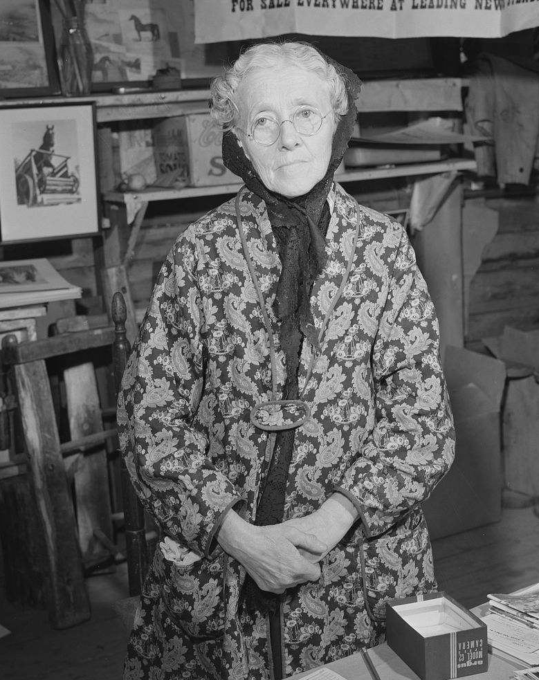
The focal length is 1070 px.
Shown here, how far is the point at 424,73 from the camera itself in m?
2.84

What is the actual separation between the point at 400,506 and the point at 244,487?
29 cm

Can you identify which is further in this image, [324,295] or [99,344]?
[99,344]

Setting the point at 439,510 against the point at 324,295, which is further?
the point at 439,510

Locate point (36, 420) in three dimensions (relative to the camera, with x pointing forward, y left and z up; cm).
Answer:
(272, 59, -21)

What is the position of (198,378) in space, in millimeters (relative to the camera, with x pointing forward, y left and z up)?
(1976, 131, -72)

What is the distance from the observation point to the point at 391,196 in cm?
306

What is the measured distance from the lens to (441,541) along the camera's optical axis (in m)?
3.00

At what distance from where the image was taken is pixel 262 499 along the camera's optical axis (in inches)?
77.9

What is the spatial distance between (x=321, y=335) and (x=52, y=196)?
3.18 feet

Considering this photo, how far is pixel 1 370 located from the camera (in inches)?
105

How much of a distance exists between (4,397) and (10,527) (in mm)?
324

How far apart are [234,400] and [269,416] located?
0.24 ft

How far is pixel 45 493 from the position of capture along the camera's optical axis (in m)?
2.72

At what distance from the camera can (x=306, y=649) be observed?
2.03 m

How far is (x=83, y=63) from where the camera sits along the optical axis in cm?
273

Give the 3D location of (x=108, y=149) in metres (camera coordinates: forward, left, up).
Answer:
(2.87, 0.43, 0.51)

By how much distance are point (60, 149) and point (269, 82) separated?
91cm

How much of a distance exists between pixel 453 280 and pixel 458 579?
0.88 metres

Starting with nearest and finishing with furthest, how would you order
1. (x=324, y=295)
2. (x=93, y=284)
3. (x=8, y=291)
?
(x=324, y=295)
(x=8, y=291)
(x=93, y=284)

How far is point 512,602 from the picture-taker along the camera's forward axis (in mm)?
2096

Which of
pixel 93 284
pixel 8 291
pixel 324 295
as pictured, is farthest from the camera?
pixel 93 284
